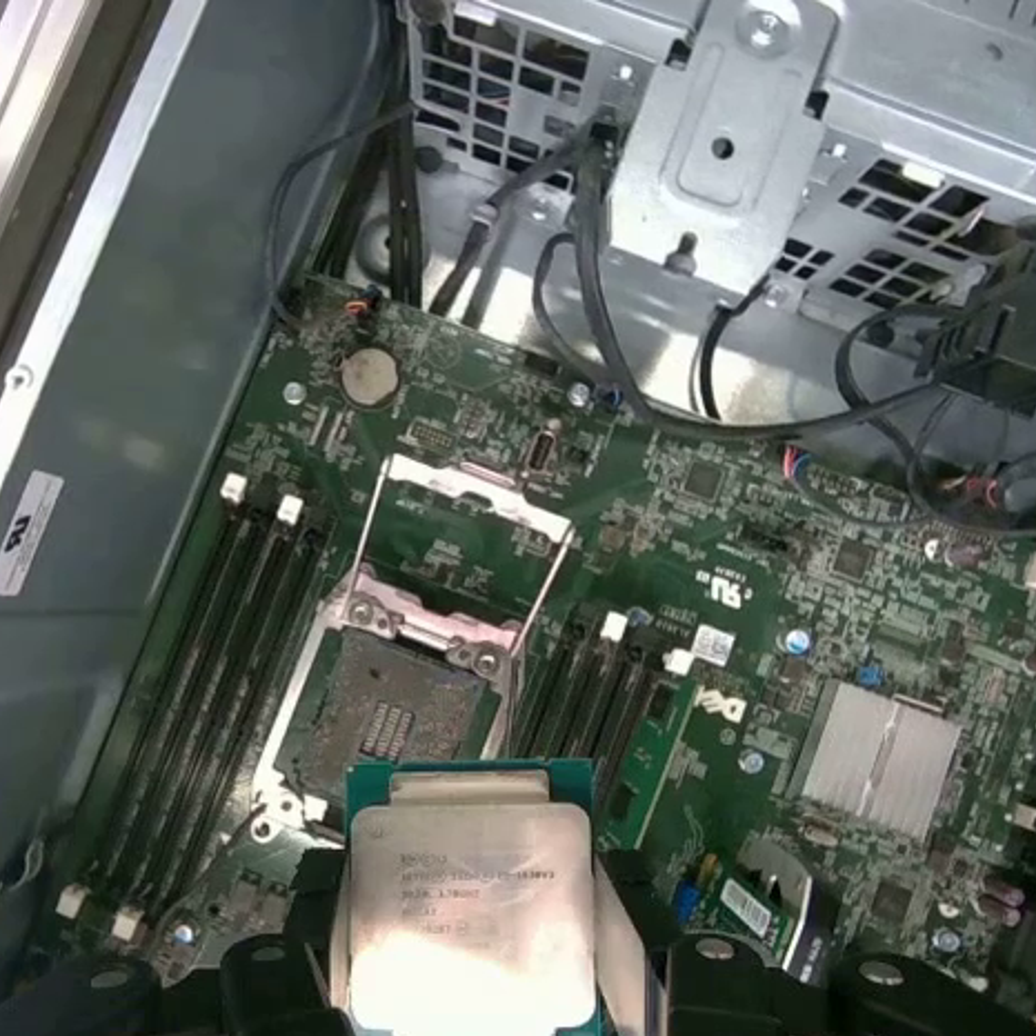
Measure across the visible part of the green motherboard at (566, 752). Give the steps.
Actual size ≈ 31.2 cm
Endpoints: (161, 607), (1028, 918)
Apparent size = √((1028 - 161)² + (918 - 607)²) = 921 px
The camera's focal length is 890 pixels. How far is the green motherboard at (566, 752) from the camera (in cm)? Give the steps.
Distance = focal length × actual size / apparent size = 890 × 31.2 / 921 = 30.1 cm
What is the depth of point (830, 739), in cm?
29.1
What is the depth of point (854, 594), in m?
0.306
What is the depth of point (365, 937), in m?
0.151
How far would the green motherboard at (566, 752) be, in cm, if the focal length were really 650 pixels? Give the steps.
Distance = focal length × actual size / apparent size = 650 × 31.2 / 921 = 22.0 cm
